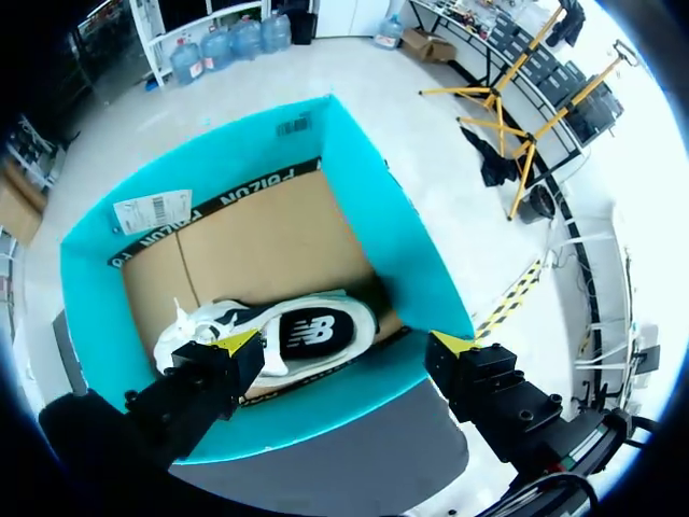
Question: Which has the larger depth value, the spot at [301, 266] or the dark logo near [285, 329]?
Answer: The spot at [301, 266].

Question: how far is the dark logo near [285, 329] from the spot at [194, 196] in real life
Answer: 0.203 m.

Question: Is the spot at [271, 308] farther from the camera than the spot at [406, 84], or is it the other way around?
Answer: The spot at [406, 84].

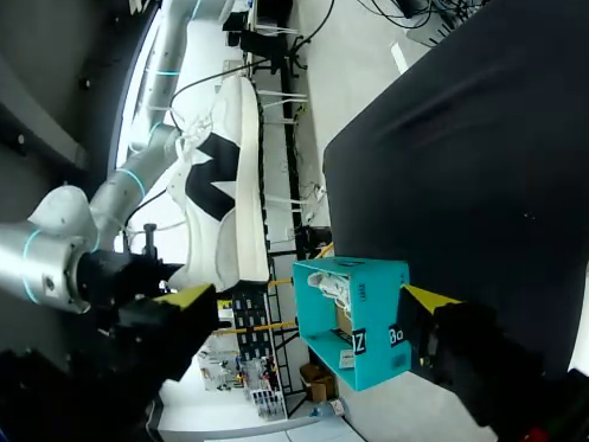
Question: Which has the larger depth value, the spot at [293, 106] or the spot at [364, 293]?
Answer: The spot at [293, 106].

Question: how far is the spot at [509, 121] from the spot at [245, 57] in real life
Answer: 3.894 m.

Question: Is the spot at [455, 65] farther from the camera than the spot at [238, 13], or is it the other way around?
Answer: The spot at [238, 13].

